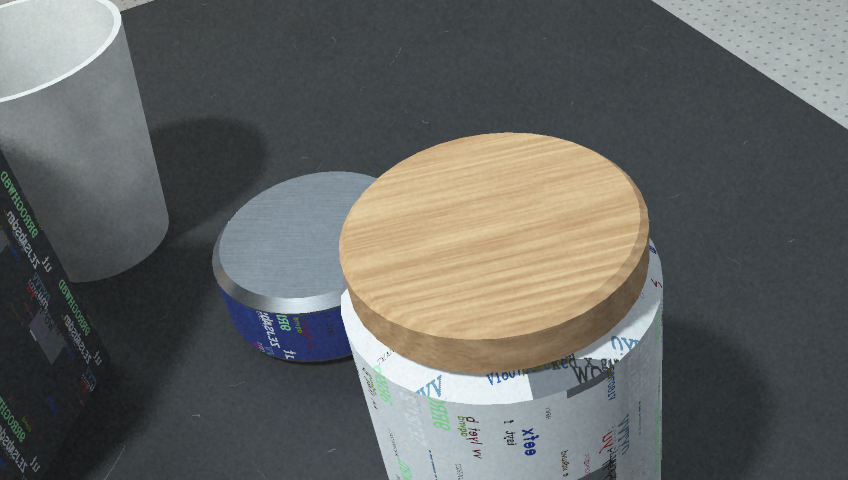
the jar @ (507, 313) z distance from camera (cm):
22
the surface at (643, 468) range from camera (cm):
27
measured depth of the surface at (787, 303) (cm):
38
